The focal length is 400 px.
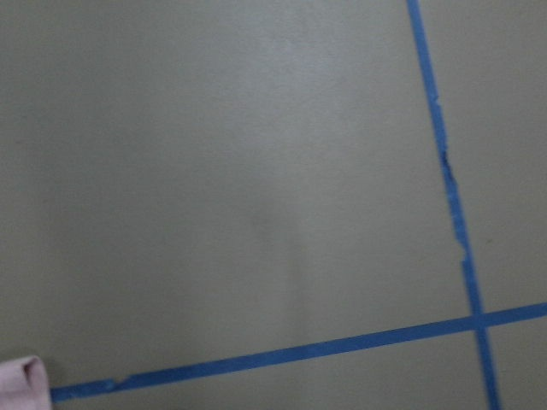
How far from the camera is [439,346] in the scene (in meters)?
0.31

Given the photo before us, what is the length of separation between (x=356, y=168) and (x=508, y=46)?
0.598ft

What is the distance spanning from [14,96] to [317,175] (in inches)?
9.72

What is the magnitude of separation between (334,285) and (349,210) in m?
0.06

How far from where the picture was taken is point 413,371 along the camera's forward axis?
304 millimetres

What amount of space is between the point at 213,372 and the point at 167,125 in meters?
0.19

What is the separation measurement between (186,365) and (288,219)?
0.13 metres

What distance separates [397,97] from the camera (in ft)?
1.10

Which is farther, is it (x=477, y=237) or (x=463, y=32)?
(x=463, y=32)

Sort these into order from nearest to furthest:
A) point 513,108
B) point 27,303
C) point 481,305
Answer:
point 27,303
point 481,305
point 513,108

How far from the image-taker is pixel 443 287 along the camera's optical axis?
31.7cm

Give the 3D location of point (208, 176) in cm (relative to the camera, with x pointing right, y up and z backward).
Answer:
(-5.2, 2.2, -31.4)

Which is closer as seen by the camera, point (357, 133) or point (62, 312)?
point (62, 312)

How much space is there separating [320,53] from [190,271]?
21.0cm

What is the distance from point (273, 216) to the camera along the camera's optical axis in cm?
31.3

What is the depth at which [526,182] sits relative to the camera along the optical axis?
33.4 cm

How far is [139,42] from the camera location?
0.32 m

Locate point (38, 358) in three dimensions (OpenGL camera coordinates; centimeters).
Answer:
(-16.9, -11.0, -28.1)

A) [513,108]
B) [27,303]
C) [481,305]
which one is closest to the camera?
[27,303]

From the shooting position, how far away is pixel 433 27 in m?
0.35

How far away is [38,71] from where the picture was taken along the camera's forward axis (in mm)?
314

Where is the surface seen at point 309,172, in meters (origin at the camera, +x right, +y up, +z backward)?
(0.029, 0.026, -0.321)

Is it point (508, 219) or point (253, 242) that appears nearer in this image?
point (253, 242)
